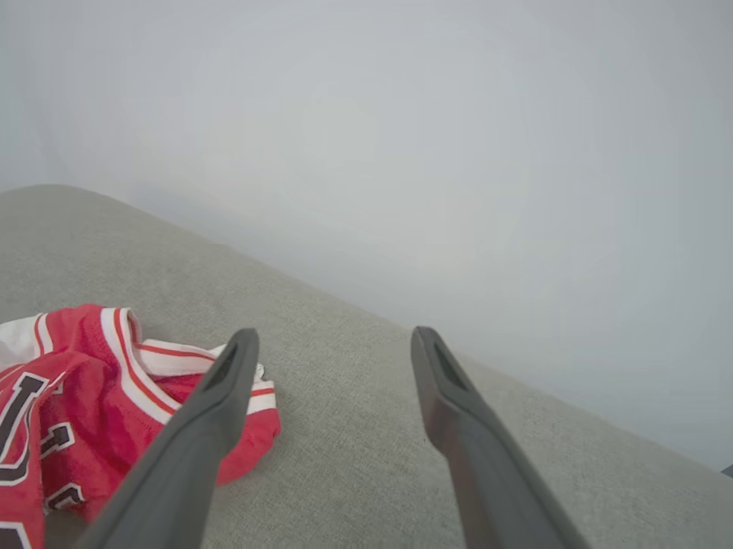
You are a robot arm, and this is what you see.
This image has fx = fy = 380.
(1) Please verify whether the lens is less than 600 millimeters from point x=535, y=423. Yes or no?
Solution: Yes
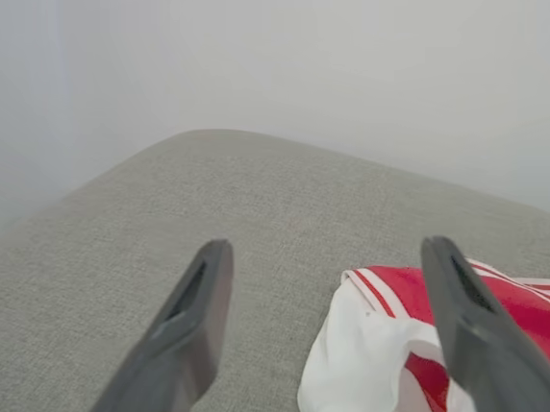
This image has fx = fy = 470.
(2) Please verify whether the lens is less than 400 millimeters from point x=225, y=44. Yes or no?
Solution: No
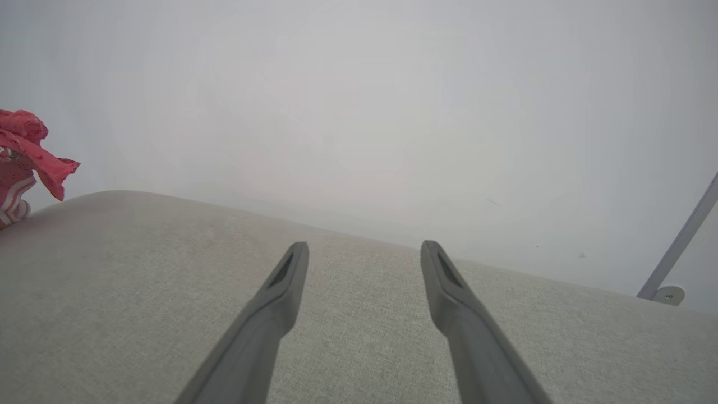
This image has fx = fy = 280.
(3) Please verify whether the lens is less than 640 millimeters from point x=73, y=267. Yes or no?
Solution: Yes
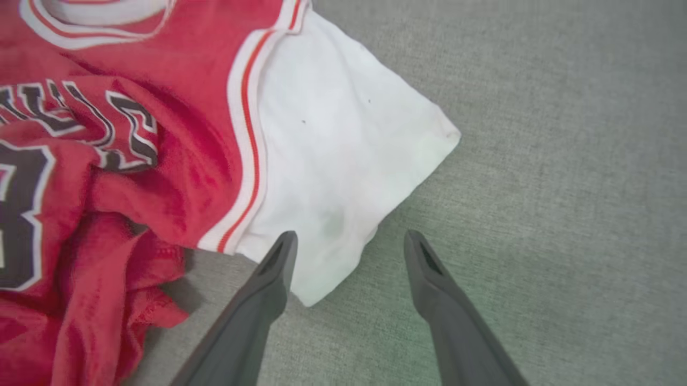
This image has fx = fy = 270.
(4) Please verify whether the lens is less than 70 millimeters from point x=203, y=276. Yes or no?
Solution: No
